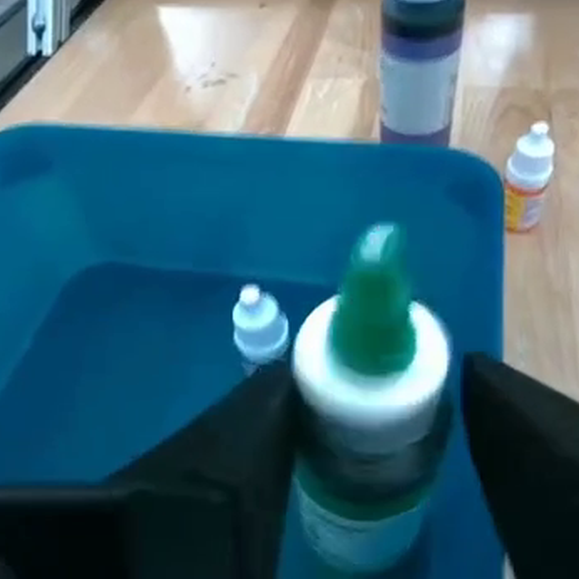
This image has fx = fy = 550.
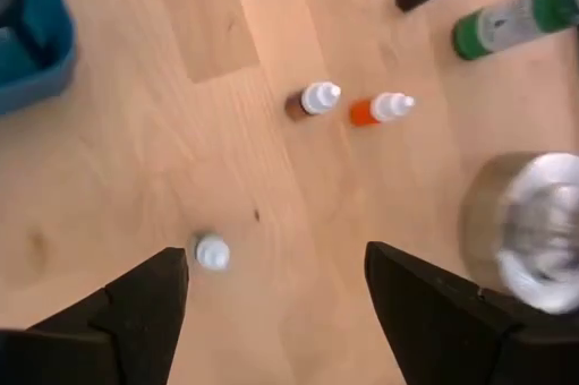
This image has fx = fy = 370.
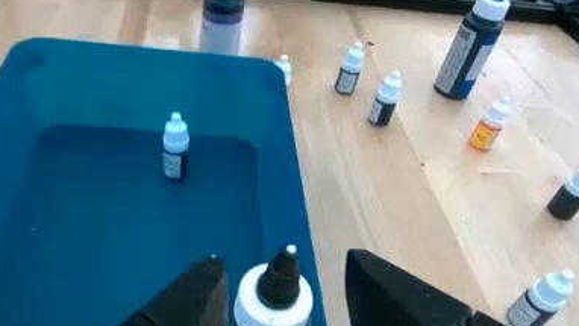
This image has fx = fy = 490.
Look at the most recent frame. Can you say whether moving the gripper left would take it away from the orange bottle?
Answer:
yep
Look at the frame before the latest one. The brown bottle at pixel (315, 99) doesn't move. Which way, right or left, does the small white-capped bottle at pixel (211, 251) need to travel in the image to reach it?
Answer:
right
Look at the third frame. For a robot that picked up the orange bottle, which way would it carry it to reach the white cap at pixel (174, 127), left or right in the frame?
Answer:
left
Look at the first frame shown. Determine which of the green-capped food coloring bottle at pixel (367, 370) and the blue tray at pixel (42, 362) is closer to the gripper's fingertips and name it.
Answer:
the green-capped food coloring bottle
